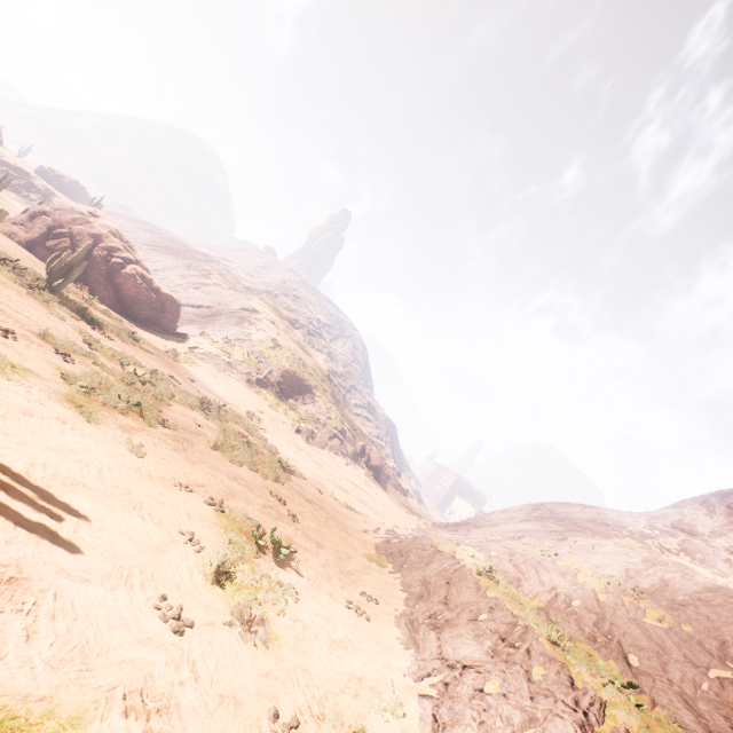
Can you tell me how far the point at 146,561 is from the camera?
234 inches

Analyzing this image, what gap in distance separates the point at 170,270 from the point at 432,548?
5341 cm

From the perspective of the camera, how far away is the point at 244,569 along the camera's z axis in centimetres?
768

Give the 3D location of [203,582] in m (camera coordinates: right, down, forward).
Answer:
(-2.88, 3.81, 6.46)

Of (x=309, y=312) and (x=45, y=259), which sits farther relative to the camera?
(x=309, y=312)

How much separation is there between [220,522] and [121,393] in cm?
590

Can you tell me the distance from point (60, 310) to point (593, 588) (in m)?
24.2

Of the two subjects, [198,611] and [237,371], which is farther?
[237,371]

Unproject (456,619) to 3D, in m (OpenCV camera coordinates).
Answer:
(2.59, 7.28, 10.57)

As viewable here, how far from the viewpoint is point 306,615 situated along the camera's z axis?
7816 mm

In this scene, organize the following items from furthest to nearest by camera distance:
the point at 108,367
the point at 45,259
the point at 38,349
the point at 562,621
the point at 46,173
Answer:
the point at 46,173 → the point at 45,259 → the point at 108,367 → the point at 562,621 → the point at 38,349

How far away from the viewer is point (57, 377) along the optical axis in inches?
388

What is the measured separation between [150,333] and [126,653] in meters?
26.3

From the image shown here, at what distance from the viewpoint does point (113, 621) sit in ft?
15.2

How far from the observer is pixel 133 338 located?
67.7 ft

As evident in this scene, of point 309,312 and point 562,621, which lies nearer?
point 562,621

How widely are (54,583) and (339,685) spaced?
4965 mm

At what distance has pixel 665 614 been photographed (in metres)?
12.9

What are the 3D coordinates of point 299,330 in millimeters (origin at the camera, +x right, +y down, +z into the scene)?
(-11380, -6128, 62250)

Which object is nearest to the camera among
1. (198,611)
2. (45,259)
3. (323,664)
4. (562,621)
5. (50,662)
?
(50,662)

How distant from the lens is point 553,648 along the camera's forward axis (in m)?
9.07

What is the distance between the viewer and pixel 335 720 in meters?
5.62

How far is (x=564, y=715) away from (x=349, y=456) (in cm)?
3386
